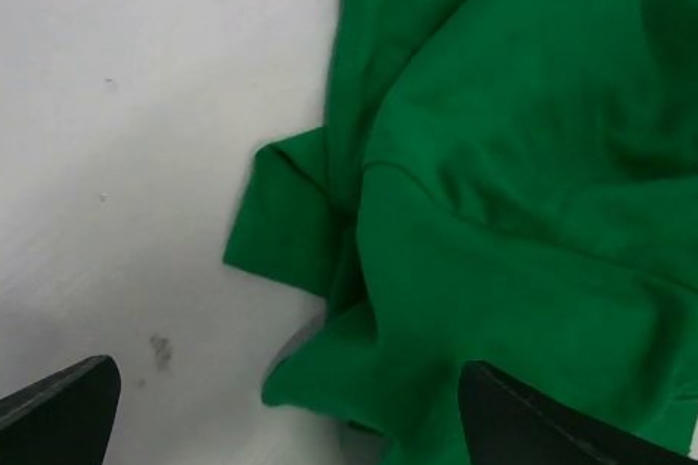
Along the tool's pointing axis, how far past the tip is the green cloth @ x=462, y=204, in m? 0.066 meters from the fingertips.
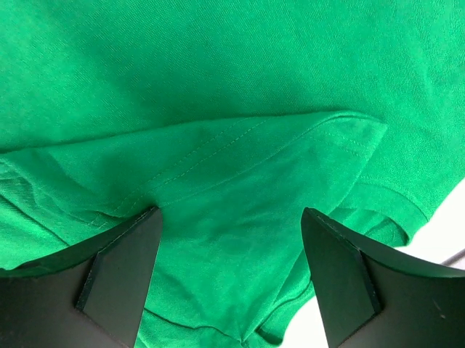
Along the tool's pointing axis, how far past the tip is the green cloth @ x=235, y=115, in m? 0.028 meters from the fingertips.
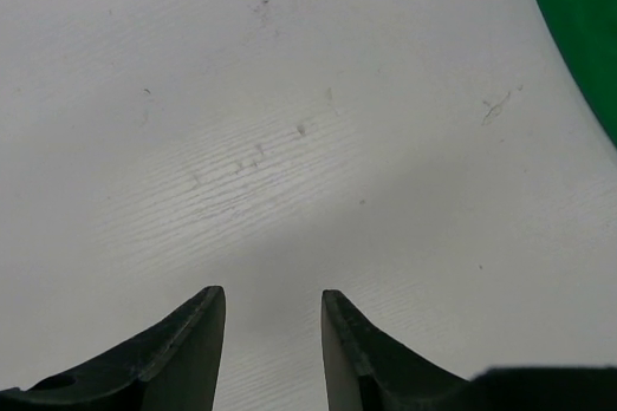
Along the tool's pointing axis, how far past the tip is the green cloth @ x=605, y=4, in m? 0.233 meters from the fingertips.
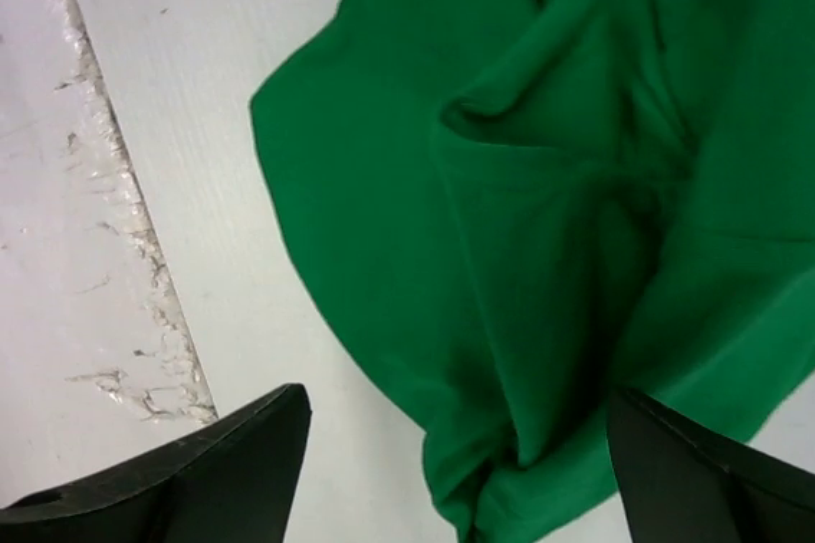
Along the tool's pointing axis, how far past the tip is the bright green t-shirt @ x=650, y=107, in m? 0.068 meters from the fingertips.
